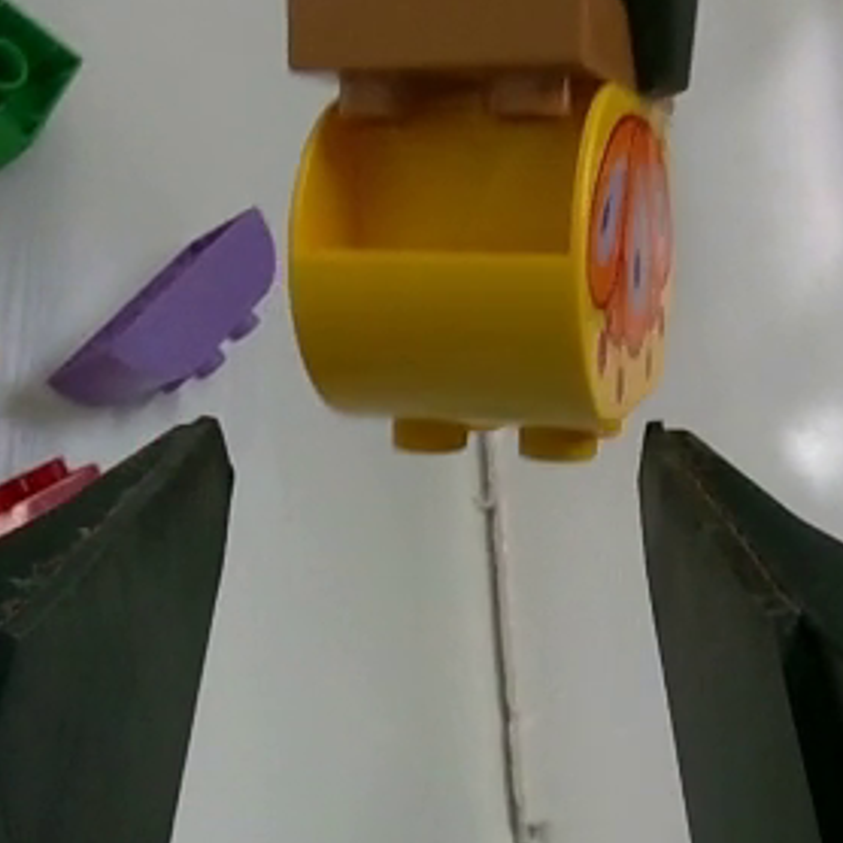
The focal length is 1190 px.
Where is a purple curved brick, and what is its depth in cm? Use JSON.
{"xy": [171, 332], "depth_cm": 28.9}
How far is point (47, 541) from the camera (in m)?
0.105
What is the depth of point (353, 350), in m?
0.127
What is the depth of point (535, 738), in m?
0.373
